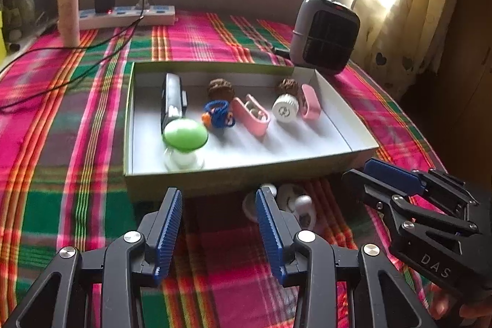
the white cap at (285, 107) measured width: 2.8 centimetres
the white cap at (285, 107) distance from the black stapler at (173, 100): 11.7 centimetres
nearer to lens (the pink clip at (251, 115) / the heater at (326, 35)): the pink clip
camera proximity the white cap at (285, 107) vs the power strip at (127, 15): the white cap
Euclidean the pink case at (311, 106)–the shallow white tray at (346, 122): 5.0 centimetres
